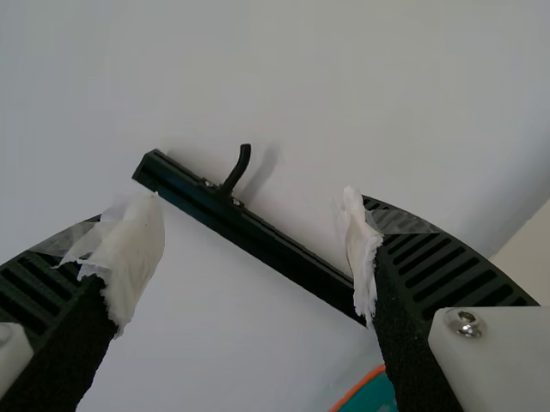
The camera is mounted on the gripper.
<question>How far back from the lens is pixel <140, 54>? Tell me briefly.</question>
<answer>The camera's distance to pixel <140, 54> comes out to 45.1cm.</answer>
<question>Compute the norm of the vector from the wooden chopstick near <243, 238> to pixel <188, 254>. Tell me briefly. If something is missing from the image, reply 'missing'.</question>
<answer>missing</answer>
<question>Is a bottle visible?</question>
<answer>No.</answer>
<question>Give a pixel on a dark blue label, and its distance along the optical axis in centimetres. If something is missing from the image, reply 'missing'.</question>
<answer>missing</answer>
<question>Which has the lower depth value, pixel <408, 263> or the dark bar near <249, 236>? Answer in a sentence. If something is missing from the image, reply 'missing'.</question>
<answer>Of pixel <408, 263> and the dark bar near <249, 236>, the lower depth value goes to pixel <408, 263>.</answer>
